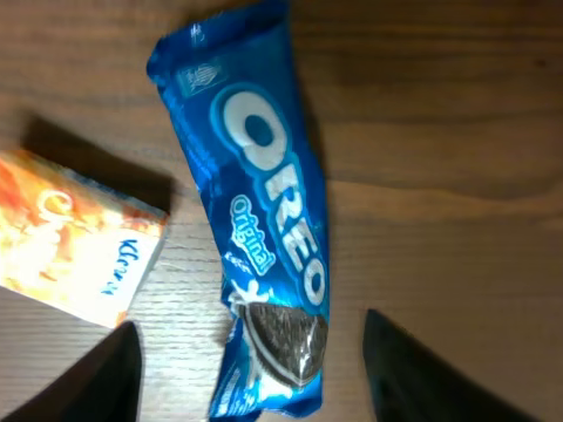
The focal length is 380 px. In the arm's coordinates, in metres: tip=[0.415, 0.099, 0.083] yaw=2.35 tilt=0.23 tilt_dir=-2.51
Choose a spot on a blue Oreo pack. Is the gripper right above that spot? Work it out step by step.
Blue Oreo pack: at (219, 69)
Where the gripper would land: (237, 280)
Offset right in the image ≈ -0.007 m
Offset up in the image ≈ 0.074 m
Image right, in the arm's axes = (cos(yaw), sin(yaw)) = (cos(2.35), sin(2.35)) = (-0.703, 0.711)
Image up, in the arm's axes = (-sin(yaw), cos(yaw)) = (-0.711, -0.703)
Move = offset right × image right + offset up × image up = -0.007 × (-0.703, 0.711) + 0.074 × (-0.711, -0.703) = (-0.048, -0.057) m
New position = tip + move = (0.415, 0.099) + (-0.048, -0.057) = (0.367, 0.042) m
Distance to move = √((-0.048)² + (-0.057)²) = 0.075 m
Lined up (within 0.02 m)? 0.075 ≥ 0.02, so no
